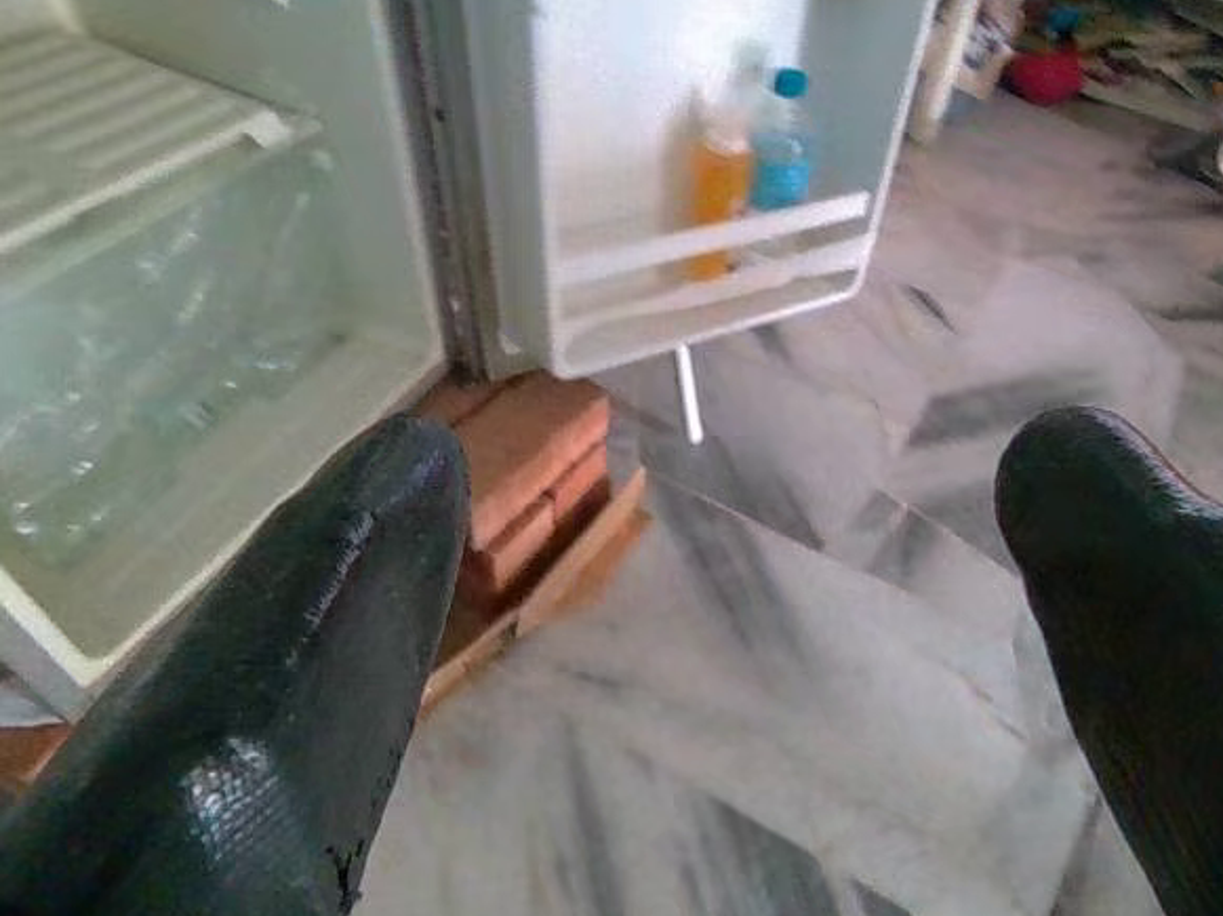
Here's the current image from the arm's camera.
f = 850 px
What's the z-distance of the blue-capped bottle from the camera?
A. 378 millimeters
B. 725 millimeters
B. 725 millimeters
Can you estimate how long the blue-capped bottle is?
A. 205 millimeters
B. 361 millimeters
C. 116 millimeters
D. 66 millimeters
C. 116 millimeters
